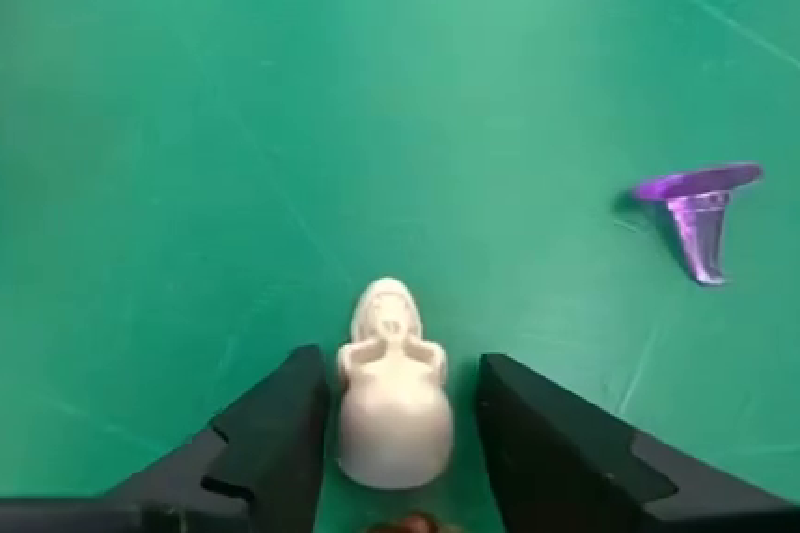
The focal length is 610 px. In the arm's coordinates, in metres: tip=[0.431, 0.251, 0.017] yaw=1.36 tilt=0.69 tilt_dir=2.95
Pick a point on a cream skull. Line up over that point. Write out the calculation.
Cream skull: pixel (394, 394)
Going straight down, the gripper lands at: (407, 378)
Gap right in the picture ≈ -0.004 m
Gap up in the picture ≈ -0.006 m
Picture right, in the arm's axes = (cos(yaw), sin(yaw)) = (cos(1.36), sin(1.36)) = (0.209, 0.978)
Picture up, in the arm's axes = (-sin(yaw), cos(yaw)) = (-0.978, 0.209)
Move = gap right × picture right + gap up × picture up = -0.004 × (0.209, 0.978) + (-0.006) × (-0.978, 0.209) = (0.005, -0.005) m
Target = tip + move = (0.431, 0.251) + (0.005, -0.005) = (0.436, 0.246) m
Length of the move = √(0.005² + (-0.005)²) = 0.007 m
Lined up before the move (within 0.02 m)? 0.007 < 0.02, so yes
